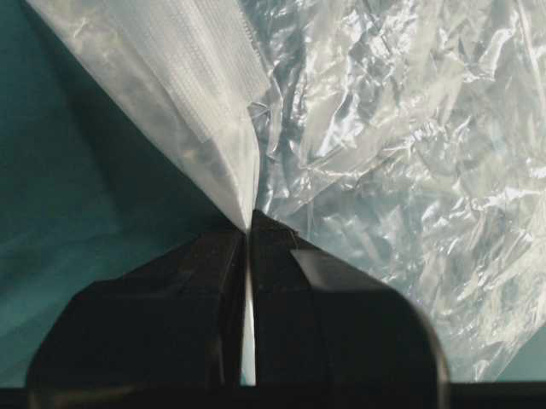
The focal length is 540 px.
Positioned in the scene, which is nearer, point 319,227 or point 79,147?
point 79,147

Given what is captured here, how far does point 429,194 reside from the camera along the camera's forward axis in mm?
182

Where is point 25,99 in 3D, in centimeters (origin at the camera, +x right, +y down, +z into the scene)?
(-4.6, -2.0, 10.4)

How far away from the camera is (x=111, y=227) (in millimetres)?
117

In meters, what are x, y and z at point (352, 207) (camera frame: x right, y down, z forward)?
(0.028, 0.002, 0.171)

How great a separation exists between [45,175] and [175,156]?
4.3 centimetres

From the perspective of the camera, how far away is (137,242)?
135mm

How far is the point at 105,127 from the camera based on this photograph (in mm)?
131

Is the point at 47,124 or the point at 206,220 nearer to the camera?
the point at 47,124

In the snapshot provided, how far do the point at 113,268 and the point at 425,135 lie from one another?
0.111 m

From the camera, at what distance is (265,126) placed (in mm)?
158

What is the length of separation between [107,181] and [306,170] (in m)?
0.067

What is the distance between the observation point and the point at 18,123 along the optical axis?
10.4 cm

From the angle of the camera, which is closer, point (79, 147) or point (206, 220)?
point (79, 147)

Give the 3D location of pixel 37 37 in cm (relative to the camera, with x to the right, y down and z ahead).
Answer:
(-5.1, -3.7, 12.2)

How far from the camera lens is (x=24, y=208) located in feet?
0.351

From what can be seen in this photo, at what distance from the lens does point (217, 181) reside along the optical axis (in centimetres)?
14.9

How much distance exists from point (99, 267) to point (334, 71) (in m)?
0.092

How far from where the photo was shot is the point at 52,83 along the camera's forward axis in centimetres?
10.7

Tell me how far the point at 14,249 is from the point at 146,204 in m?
0.028

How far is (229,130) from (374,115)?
0.050 meters
